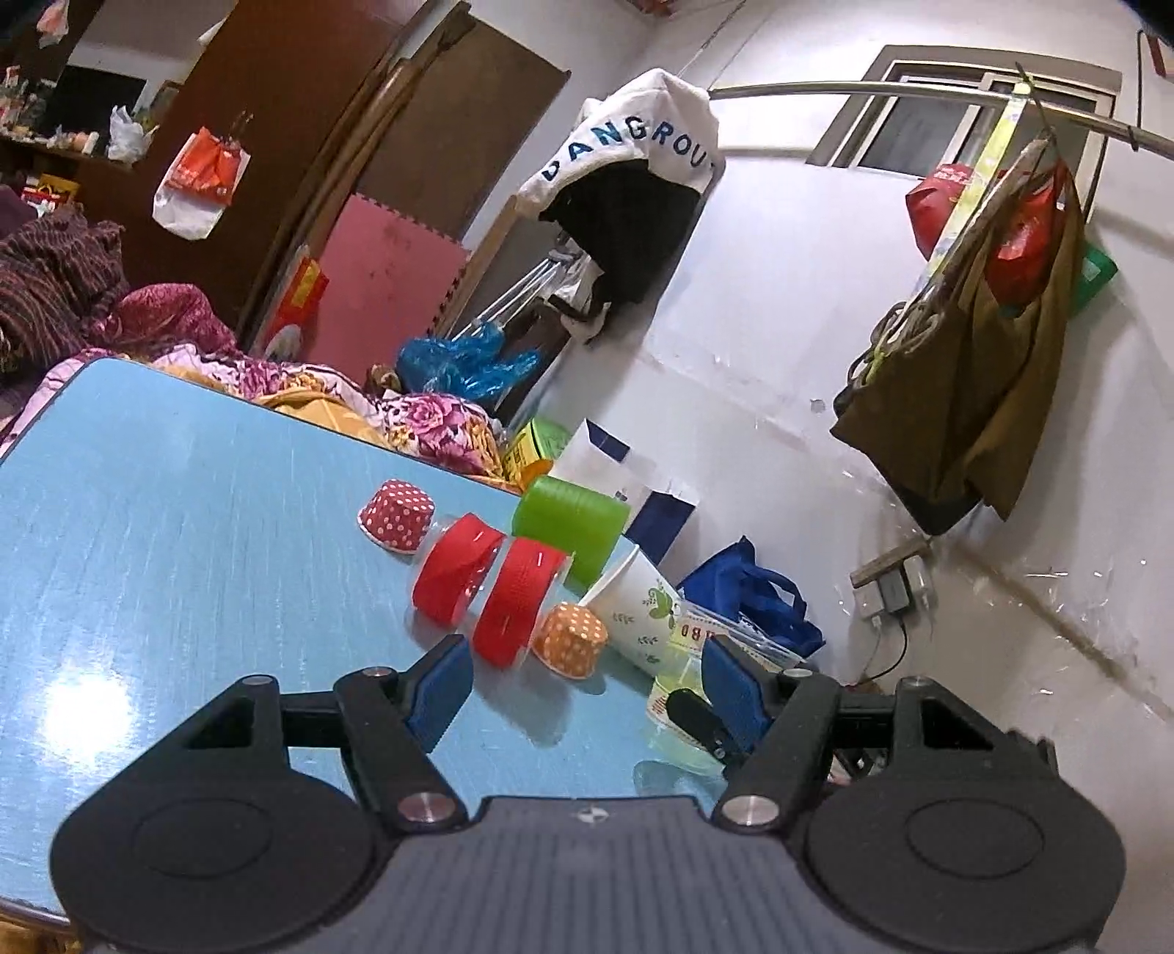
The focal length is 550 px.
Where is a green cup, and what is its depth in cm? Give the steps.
Position in the image: (572, 518)
Edges: (517, 506), (610, 553)
Apparent span = √((610 - 517)² + (553 - 506)²) = 104 px
True span ≈ 7.9 cm
Distance = focal length · true span / apparent span = 550 · 7.9 / 104 = 41.8 cm
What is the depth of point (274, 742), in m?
0.07
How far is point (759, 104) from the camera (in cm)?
122.1
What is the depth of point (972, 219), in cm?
50.3
